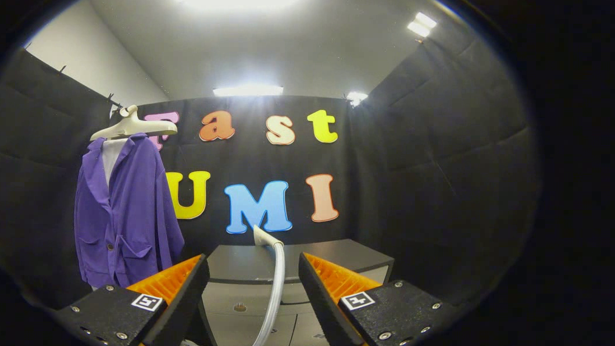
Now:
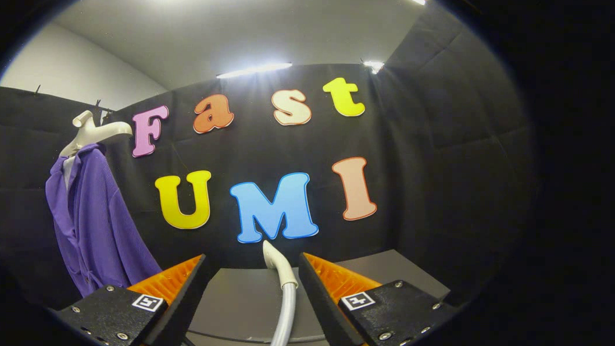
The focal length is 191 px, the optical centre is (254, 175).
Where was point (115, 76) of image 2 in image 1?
[124, 72]
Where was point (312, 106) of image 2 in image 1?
[296, 131]
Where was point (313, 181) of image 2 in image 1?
[290, 189]
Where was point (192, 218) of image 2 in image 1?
[189, 209]
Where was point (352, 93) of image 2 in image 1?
[330, 124]
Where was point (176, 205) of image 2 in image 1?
[176, 197]
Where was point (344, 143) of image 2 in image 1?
[318, 163]
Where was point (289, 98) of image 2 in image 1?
[279, 123]
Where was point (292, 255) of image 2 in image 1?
hidden
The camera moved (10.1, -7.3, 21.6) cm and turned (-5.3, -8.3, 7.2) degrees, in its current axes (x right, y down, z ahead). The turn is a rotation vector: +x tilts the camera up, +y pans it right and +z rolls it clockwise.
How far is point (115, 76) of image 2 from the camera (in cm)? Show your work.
Same point in image 1: (124, 72)
Lens distortion: too large to triangulate
Estimated depth ~ 160.1 cm
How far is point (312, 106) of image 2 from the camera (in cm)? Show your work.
Same point in image 1: (296, 131)
Lens distortion: too large to triangulate
Estimated depth ~ 79.8 cm
